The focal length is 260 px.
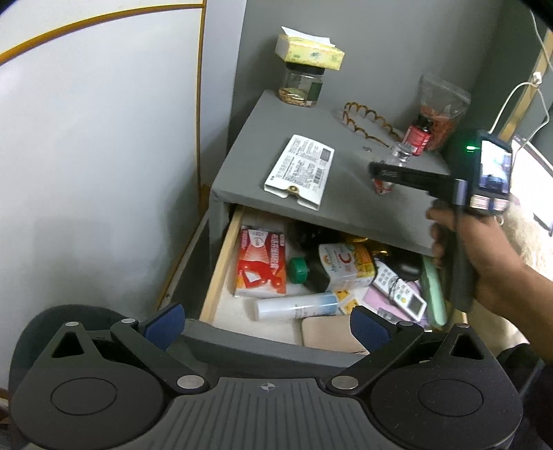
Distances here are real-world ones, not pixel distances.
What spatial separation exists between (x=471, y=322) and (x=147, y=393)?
56.5cm

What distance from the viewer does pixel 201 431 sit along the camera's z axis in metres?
0.040

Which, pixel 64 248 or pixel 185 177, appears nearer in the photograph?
pixel 64 248

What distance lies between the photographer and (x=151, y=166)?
395mm

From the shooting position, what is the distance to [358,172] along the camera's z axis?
389 mm

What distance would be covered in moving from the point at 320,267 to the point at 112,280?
13.11 inches

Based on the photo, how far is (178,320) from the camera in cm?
12.4

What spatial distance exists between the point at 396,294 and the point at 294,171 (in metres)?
0.274

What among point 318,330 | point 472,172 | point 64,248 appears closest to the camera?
point 472,172

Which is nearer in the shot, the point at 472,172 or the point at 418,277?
the point at 472,172

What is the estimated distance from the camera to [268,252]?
39.7 cm

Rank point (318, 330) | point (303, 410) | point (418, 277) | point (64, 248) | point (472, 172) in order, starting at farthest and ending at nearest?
point (418, 277) > point (318, 330) > point (64, 248) > point (472, 172) > point (303, 410)

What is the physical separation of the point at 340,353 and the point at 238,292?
0.570 ft

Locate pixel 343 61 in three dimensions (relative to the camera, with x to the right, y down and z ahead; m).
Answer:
(0.170, -0.443, 0.488)

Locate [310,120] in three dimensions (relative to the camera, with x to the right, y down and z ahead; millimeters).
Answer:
(77, -257, 483)

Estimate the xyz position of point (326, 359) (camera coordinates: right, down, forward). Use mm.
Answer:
(51, 110, 225)

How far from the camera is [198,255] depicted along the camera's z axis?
0.687 metres

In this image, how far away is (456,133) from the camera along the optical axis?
1.558ft

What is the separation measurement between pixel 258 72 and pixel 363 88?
0.890 ft

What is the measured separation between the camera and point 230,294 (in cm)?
36.2

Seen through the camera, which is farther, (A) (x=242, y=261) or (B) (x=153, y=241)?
(B) (x=153, y=241)

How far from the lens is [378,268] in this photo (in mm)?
423

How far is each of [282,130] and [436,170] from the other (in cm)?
35.7
